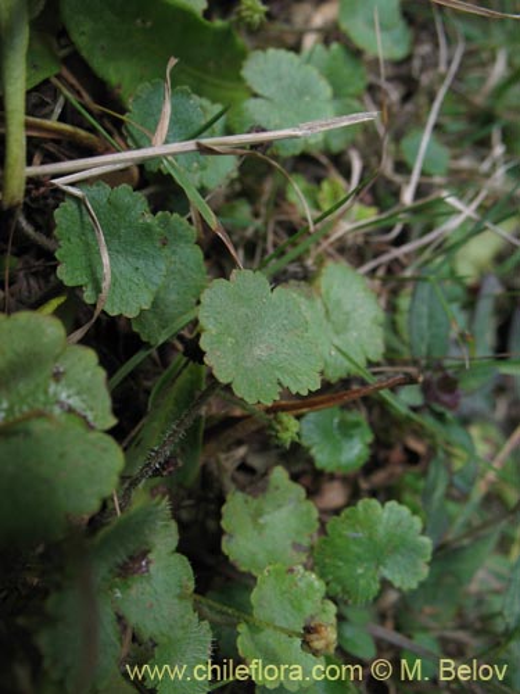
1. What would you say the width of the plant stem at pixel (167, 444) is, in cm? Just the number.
0.2
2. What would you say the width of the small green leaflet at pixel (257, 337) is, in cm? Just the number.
2.1
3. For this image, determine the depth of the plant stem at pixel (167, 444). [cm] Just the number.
14.3
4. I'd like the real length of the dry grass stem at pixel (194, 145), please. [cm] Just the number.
5.3
